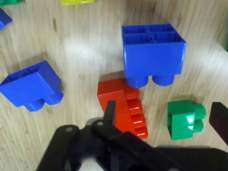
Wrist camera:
The z-distance from the camera to the green two-stud brick at (181, 121) is 283 millimeters.
Measured across, the green two-stud brick at (181, 121) comes to 64 millimeters.
